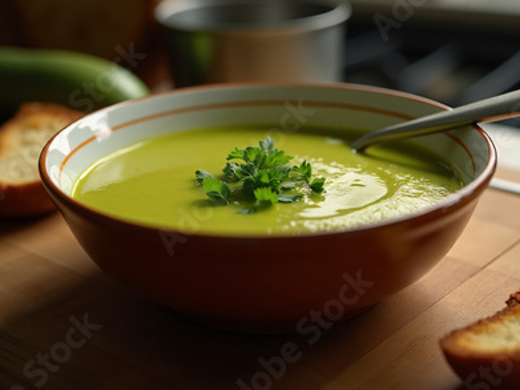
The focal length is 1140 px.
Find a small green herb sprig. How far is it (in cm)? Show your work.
Pixel: (260, 177)
Edges: (197, 180), (325, 179)
Span in pixels = sqrt((325 - 197)^2 + (180 - 179)^2) = 128 px
Real span: about 4.7 cm
Depth = focal length * real span / span in pixels = 1140 * 4.7 / 128 = 41.9 cm
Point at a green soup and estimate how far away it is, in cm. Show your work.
Pixel: (327, 153)
Edges: (75, 185), (460, 180)
Span in pixels = sqrt((460 - 75)^2 + (185 - 180)^2) = 385 px
Real span: about 14.8 cm
Depth = focal length * real span / span in pixels = 1140 * 14.8 / 385 = 43.8 cm
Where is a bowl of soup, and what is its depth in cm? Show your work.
Pixel: (263, 198)
Edges: (52, 198), (475, 202)
Span in pixels = sqrt((475 - 52)^2 + (202 - 198)^2) = 423 px
Real span: about 15.4 cm
Depth = focal length * real span / span in pixels = 1140 * 15.4 / 423 = 41.5 cm
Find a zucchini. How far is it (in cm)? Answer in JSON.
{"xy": [39, 80], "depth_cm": 59.2}
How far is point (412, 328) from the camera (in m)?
0.398
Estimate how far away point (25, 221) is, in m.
0.488
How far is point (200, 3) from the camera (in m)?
0.639
